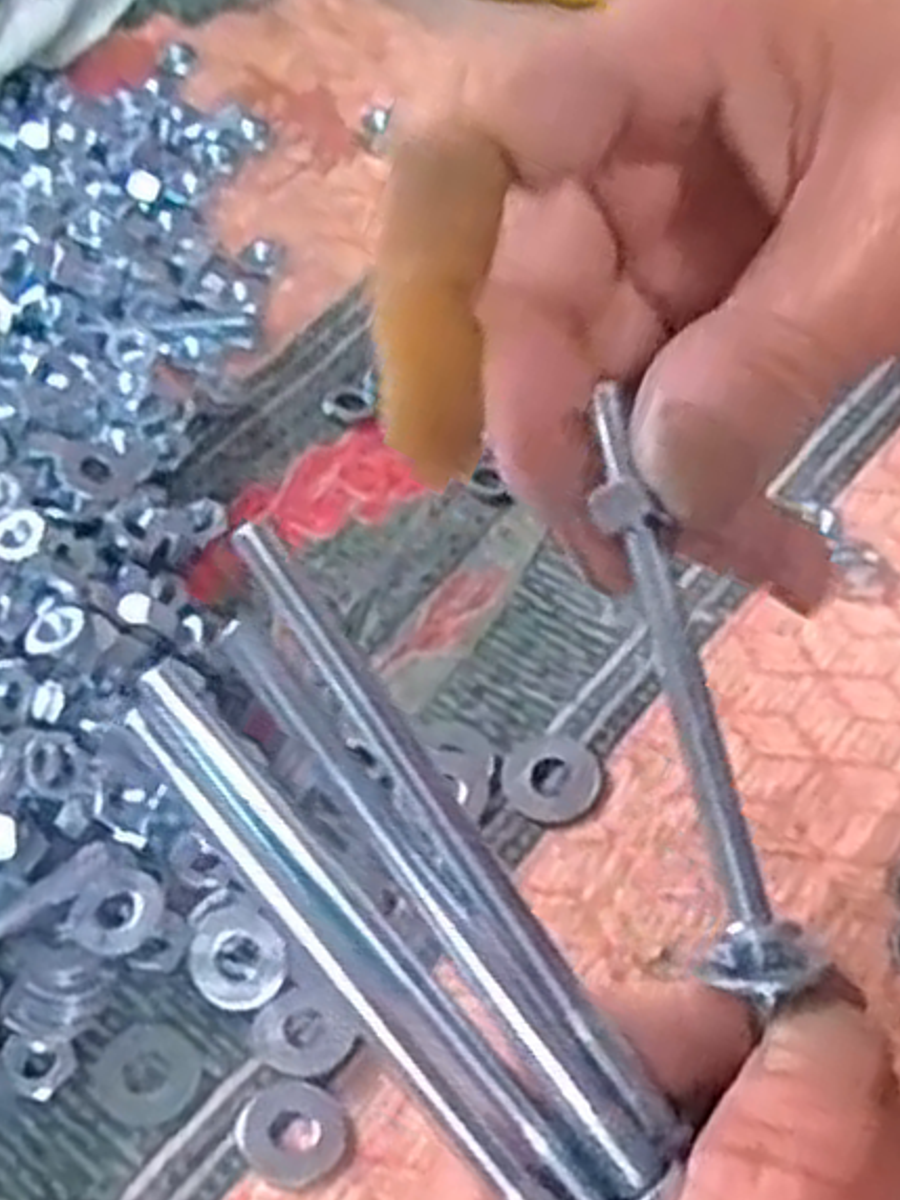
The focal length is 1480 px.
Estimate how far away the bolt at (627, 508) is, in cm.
20.8
